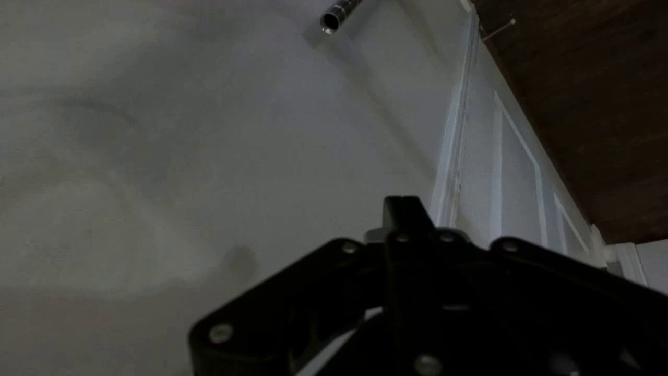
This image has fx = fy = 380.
quick q: the surface at 261,79 farther from cam than the surface at 138,209? Answer: Yes.
quick q: the surface at 26,114 farther from cam than the surface at 323,133? Answer: No.
quick q: the surface at 51,260 farther from cam than the surface at 422,96? Answer: No.
